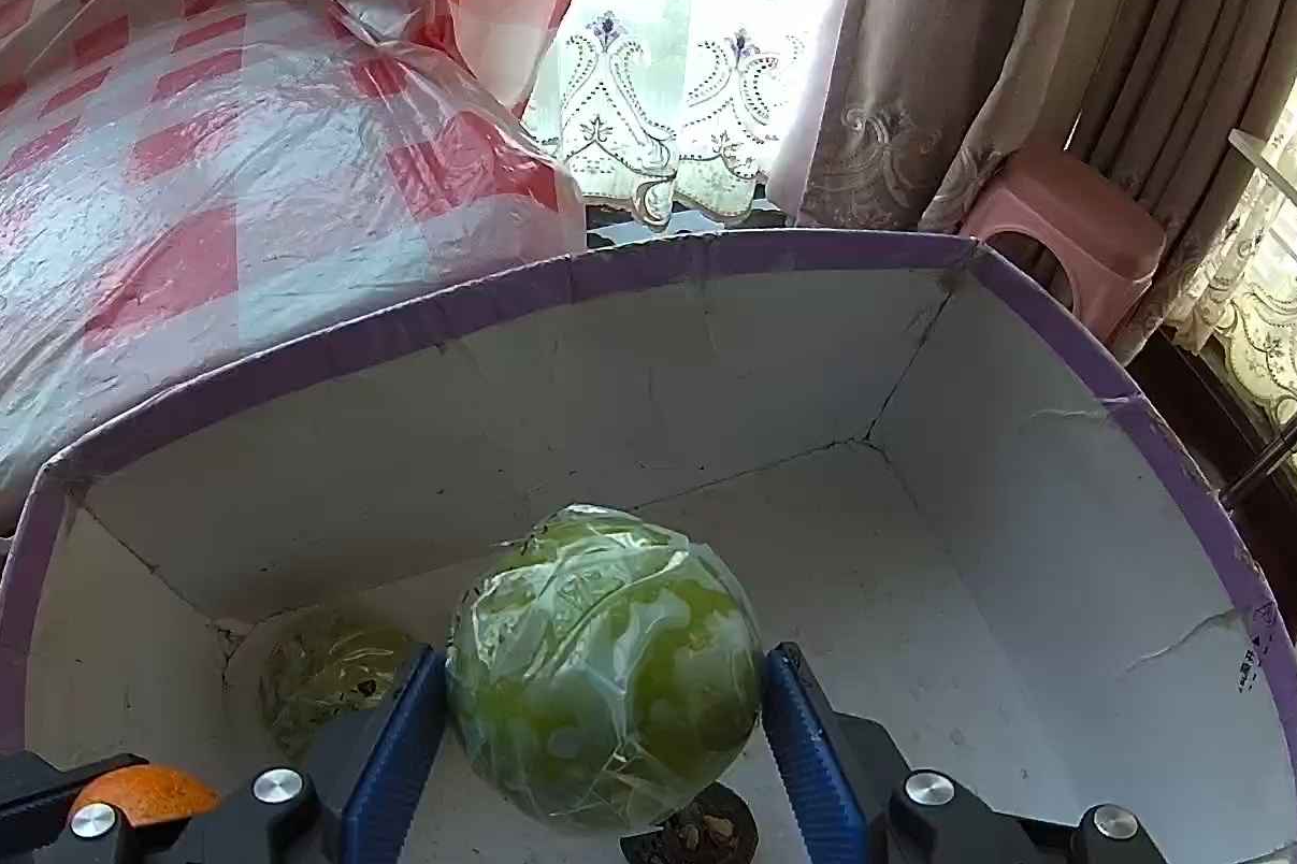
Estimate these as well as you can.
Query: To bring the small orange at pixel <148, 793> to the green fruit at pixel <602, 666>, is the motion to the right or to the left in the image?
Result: right
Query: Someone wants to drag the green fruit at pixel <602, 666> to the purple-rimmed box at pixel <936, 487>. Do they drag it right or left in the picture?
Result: right
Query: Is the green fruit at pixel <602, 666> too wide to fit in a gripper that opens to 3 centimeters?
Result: Yes
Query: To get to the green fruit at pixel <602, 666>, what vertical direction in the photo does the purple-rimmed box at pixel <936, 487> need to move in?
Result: down
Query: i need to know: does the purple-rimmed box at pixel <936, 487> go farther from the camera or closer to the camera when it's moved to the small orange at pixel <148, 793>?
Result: closer
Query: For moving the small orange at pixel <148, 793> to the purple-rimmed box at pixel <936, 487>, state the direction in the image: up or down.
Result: up
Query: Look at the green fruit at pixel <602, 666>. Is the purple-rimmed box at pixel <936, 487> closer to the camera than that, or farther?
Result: farther
